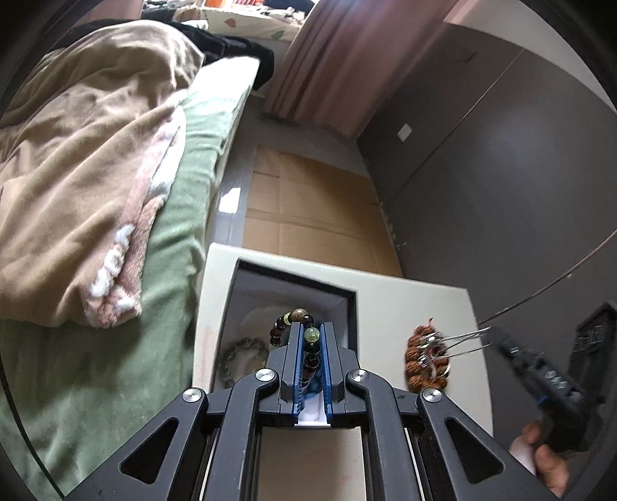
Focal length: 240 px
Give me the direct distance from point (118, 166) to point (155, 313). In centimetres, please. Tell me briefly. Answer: The direct distance between point (118, 166) and point (155, 313) works out to 17cm.
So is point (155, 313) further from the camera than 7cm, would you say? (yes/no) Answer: yes
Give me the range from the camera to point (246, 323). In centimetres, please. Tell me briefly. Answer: Point (246, 323) appears at a camera distance of 20cm.
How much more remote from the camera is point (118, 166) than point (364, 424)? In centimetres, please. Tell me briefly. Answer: The depth of point (118, 166) exceeds that of point (364, 424) by 12cm.
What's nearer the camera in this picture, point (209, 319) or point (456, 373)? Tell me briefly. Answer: Out of point (209, 319) and point (456, 373), closest to the camera is point (209, 319).
